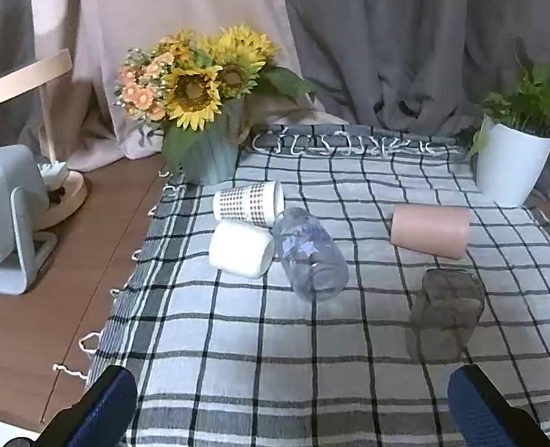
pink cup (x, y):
[430, 232]
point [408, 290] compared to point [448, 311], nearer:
point [448, 311]
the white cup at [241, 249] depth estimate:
18.2 inches
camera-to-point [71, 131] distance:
30.1 inches
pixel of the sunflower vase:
[204, 150]
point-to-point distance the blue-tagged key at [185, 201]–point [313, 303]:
blue-tagged key not visible
